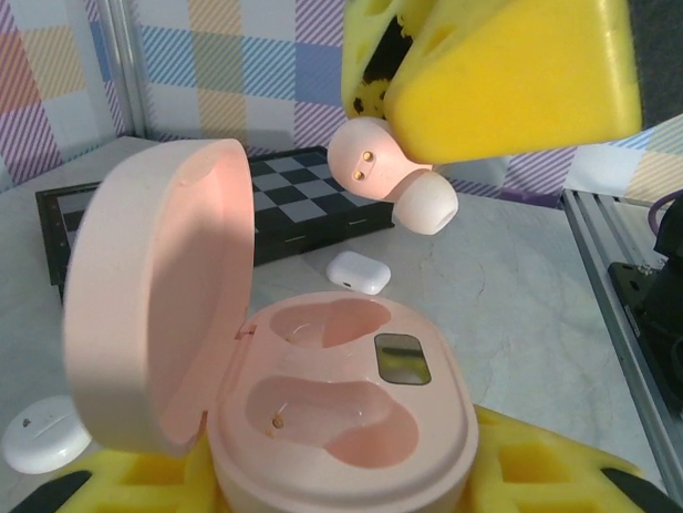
> Camera-wise, the surface at (x=81, y=36) or the surface at (x=406, y=244), which is closer?
the surface at (x=406, y=244)
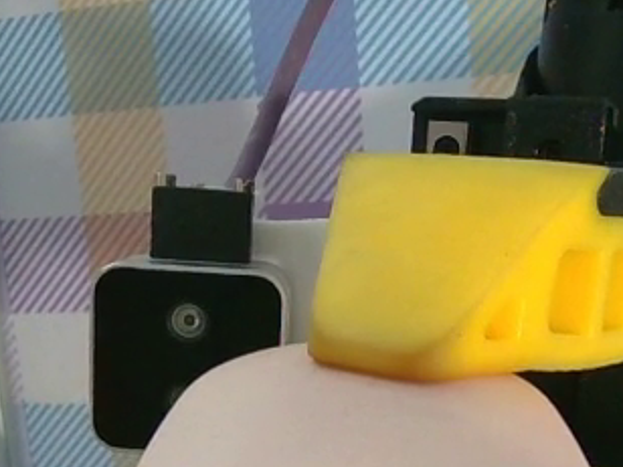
> Camera-wise, the surface at (x=357, y=330) or the surface at (x=292, y=15), which is closer?
the surface at (x=357, y=330)
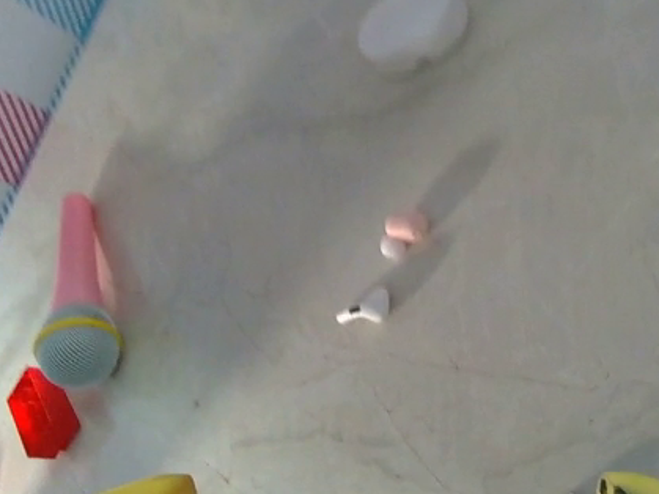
> Camera-wise, the surface at (x=202, y=123) or the surface at (x=202, y=483), which is closer?
the surface at (x=202, y=483)
